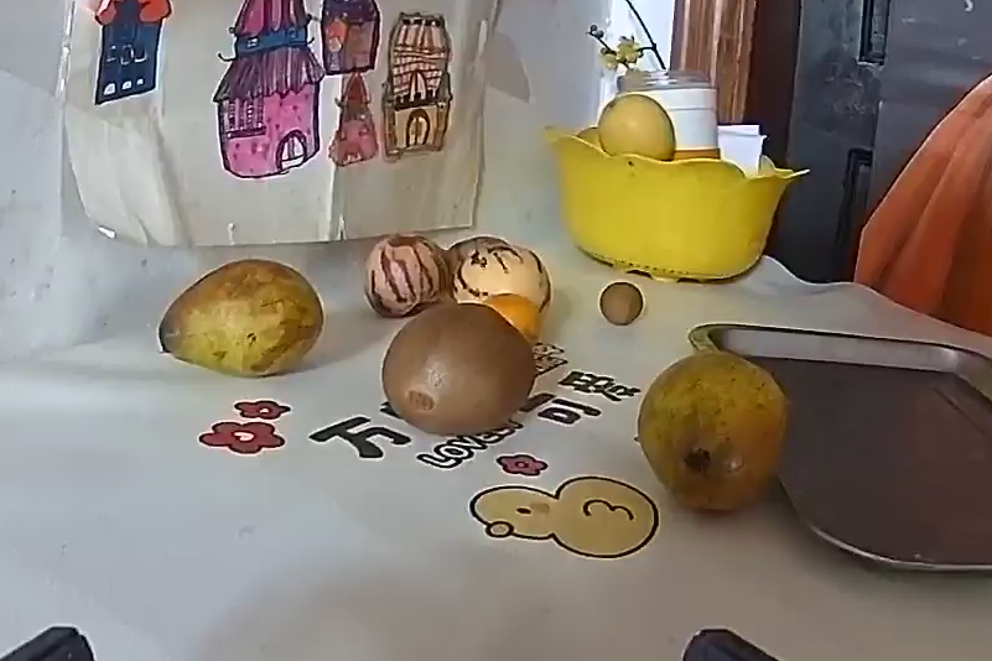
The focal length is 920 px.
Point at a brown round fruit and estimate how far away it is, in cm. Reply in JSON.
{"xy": [457, 368], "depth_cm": 34.8}
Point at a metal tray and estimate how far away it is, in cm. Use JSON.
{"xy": [925, 457], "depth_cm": 37.8}
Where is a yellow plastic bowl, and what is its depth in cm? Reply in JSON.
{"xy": [691, 217], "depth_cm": 64.1}
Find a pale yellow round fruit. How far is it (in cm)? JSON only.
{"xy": [637, 128], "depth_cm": 61.8}
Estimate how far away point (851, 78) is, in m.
0.873
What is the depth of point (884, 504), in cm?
33.0
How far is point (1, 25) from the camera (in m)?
0.347
